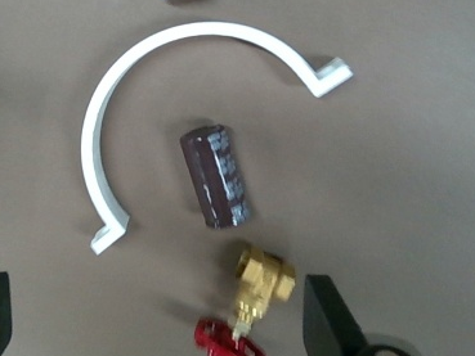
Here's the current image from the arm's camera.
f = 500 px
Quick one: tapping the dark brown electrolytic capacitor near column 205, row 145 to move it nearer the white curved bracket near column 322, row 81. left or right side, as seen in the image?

left

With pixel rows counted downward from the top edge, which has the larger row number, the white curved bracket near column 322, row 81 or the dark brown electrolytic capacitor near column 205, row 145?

the dark brown electrolytic capacitor

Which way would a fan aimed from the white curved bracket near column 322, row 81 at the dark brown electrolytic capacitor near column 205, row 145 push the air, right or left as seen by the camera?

left

